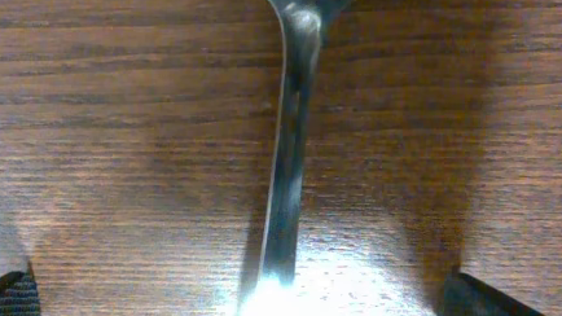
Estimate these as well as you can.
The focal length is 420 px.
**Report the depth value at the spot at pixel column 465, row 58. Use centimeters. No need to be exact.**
Maybe 9 cm.

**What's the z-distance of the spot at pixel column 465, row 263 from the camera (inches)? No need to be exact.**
Somewhere near 4 in.

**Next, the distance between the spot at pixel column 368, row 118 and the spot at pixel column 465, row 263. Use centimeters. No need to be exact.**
Roughly 4 cm in a straight line.

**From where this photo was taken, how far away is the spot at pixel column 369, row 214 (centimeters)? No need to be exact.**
It's about 9 cm away.

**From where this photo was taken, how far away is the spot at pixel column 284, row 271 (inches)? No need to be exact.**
4 in from the camera.

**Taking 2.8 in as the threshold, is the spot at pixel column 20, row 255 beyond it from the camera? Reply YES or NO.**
YES

